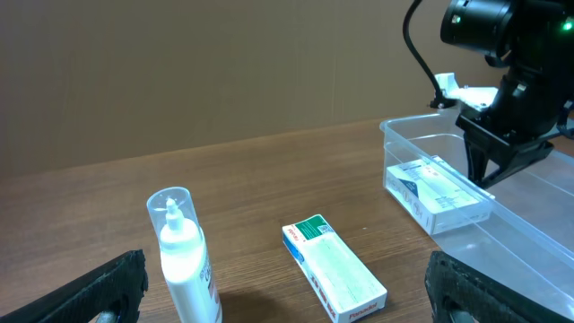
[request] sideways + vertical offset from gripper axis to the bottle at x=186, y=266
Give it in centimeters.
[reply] 6.8 centimeters to the left and 7.8 centimeters down
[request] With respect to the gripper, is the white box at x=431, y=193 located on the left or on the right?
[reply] right
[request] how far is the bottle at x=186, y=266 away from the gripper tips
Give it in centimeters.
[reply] ~12.8 centimeters
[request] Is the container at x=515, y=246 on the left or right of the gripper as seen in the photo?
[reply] right
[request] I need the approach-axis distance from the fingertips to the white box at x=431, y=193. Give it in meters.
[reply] ~0.216 meters
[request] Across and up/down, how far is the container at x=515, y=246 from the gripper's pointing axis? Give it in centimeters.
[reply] 18.3 centimeters to the right and 8.9 centimeters down
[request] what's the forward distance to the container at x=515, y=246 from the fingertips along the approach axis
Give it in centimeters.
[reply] ~10.7 centimeters
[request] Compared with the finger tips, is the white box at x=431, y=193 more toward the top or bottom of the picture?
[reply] top
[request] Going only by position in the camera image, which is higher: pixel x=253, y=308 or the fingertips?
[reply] the fingertips
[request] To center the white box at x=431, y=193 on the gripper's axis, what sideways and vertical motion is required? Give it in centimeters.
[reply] 16.8 centimeters to the right and 10.8 centimeters down
